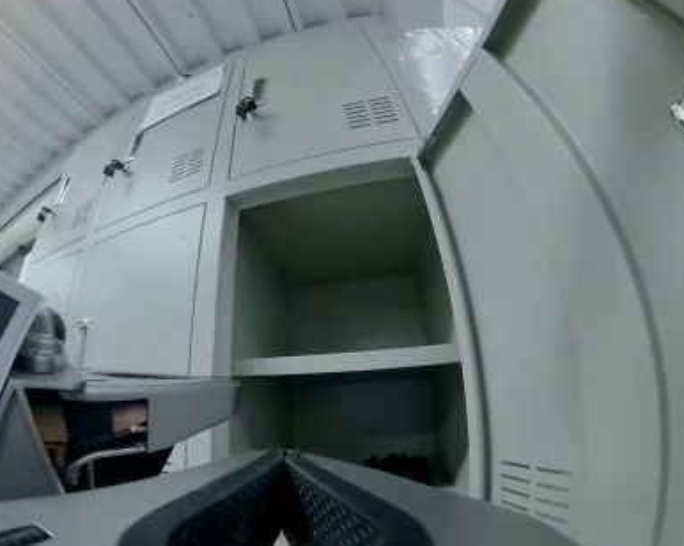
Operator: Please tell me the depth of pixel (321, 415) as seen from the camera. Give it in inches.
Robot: The camera is 22.4 in from pixel (321, 415).
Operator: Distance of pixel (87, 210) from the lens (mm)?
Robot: The depth is 394 mm.
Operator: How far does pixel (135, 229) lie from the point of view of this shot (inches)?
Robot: Maybe 13.2 in.
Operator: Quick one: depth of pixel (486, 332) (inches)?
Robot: The camera is 8.5 in from pixel (486, 332).
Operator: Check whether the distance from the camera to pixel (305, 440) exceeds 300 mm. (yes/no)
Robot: yes
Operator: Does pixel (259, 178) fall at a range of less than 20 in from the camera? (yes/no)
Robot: yes
